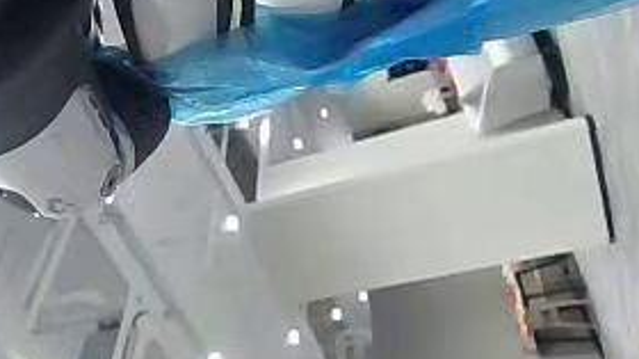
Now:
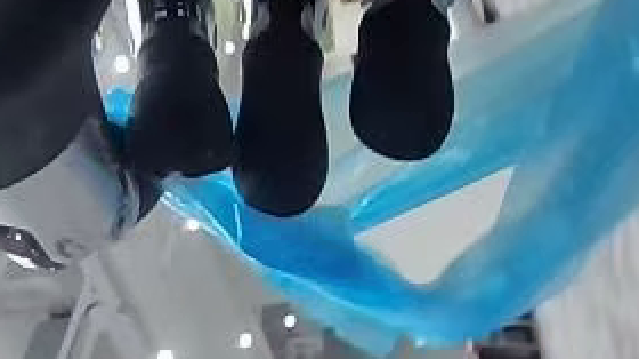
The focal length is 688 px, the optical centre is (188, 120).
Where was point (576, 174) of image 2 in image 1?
moved
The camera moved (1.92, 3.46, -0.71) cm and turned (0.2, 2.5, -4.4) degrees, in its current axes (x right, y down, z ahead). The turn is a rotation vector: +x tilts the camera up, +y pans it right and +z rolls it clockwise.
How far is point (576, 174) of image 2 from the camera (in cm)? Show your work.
Same point in image 1: it moved, so can't triangulate
Estimated depth ≈ 12.8 cm
